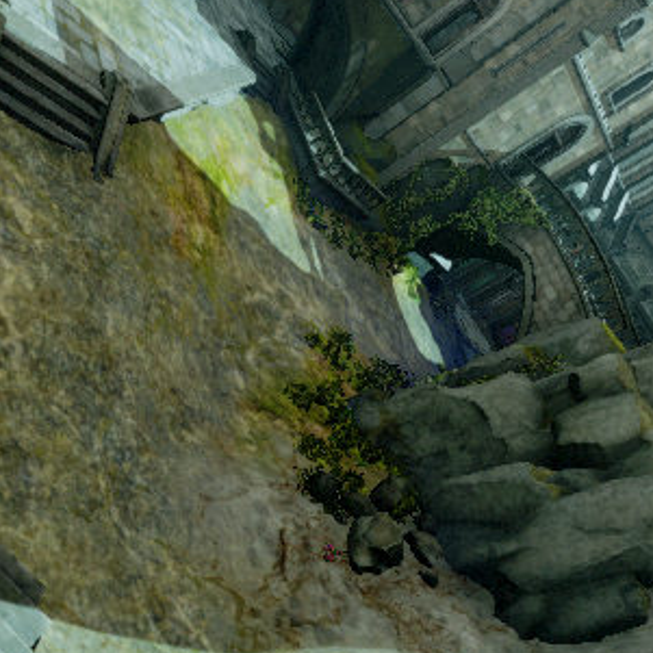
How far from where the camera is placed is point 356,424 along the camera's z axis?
18.0 meters

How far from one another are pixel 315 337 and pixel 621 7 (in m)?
17.2

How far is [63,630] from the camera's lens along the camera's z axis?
8093 mm

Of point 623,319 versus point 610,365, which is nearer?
point 610,365

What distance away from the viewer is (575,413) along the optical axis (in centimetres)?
1683

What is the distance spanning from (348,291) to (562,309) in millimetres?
8829

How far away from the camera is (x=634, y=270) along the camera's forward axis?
44.6 m

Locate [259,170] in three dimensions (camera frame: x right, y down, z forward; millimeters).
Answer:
(-2360, -5233, 23608)

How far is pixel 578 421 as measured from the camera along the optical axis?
16.5 metres

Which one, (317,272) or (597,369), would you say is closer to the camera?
(597,369)

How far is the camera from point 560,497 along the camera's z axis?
47.8 feet

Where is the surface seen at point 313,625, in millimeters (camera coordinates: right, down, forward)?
(-248, 4983, 11327)

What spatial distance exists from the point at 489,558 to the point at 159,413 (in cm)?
716

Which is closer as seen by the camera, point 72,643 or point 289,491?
point 72,643

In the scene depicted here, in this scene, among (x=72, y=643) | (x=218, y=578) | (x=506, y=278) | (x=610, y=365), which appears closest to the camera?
(x=72, y=643)

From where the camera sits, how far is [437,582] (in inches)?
531

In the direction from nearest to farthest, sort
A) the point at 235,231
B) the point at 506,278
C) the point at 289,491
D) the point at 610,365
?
the point at 289,491, the point at 610,365, the point at 235,231, the point at 506,278

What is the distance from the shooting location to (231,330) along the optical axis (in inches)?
667

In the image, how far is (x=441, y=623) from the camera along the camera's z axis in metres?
12.7

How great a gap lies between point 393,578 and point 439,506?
8.61 ft

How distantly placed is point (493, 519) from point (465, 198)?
19.3 m

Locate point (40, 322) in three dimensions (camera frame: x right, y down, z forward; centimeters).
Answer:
(-452, -5, 1059)

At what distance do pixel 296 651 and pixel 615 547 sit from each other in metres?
6.25
